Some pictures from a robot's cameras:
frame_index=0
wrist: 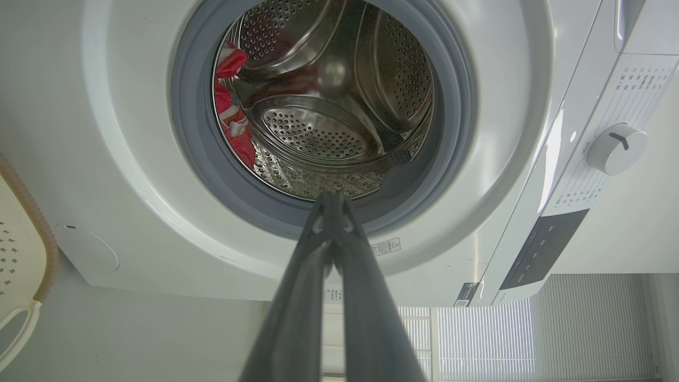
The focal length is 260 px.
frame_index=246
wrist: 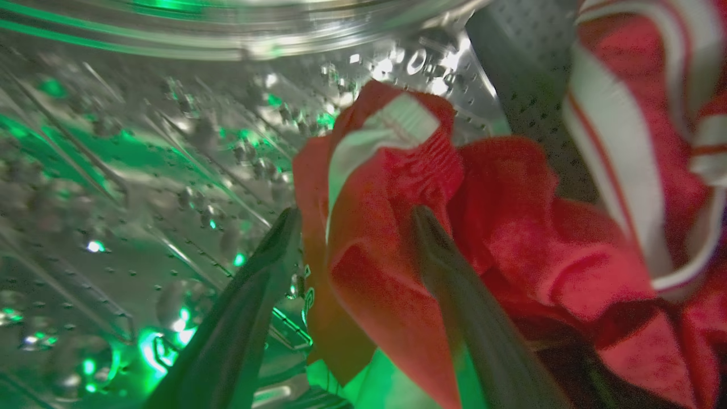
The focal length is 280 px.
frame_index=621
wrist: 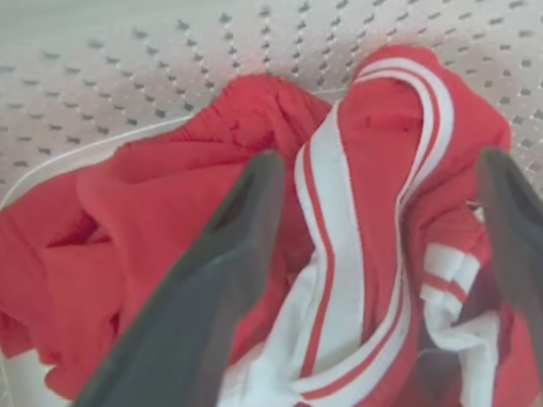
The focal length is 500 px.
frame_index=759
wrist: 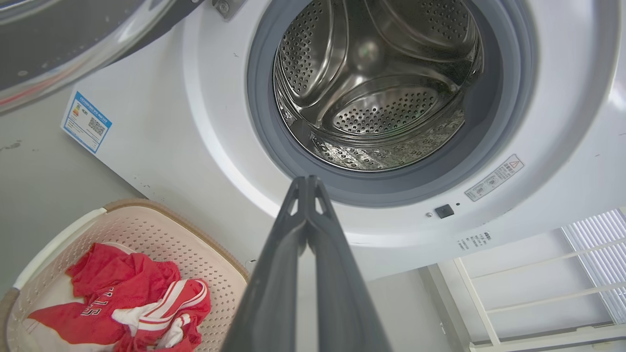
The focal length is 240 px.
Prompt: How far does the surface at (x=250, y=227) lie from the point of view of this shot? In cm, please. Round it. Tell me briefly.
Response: It's 47 centimeters away.

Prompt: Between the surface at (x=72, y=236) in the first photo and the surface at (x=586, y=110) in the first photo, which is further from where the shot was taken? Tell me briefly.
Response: It's the surface at (x=72, y=236) in the first photo.

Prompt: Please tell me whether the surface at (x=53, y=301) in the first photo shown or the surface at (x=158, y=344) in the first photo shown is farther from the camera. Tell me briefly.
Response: Farther: the surface at (x=158, y=344) in the first photo shown

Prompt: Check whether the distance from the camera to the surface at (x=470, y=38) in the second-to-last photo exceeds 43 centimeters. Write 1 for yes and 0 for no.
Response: 0

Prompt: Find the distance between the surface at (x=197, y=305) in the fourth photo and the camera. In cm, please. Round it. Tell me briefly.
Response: About 42 centimeters from the camera.

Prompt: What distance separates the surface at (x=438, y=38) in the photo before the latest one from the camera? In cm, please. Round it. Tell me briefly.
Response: Estimated at 18 centimeters.

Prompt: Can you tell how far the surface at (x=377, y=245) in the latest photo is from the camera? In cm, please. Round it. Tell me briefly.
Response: About 43 centimeters.

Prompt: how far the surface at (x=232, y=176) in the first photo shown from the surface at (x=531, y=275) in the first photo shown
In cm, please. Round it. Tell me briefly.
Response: They're about 50 centimeters apart.

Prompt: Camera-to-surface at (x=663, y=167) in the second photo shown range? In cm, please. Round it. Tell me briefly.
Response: Approximately 11 centimeters.

